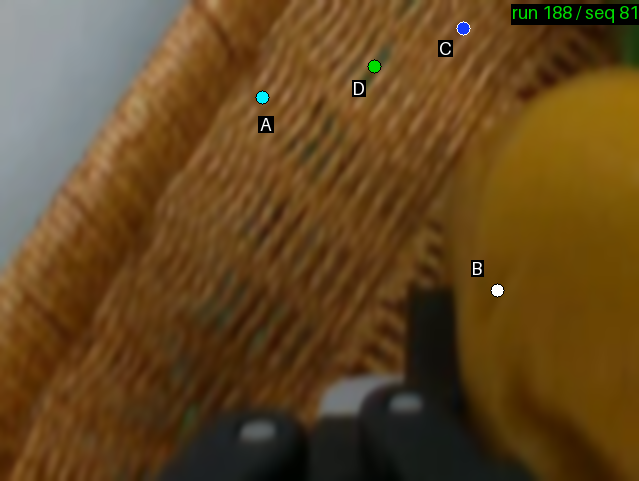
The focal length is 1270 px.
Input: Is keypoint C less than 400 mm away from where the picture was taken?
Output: yes
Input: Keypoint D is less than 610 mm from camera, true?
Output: yes
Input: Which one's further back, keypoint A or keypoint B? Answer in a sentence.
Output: Keypoint A is further.
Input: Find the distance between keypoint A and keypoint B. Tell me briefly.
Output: approx 128 mm
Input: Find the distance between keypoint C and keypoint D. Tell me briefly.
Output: Roughly 25 mm.
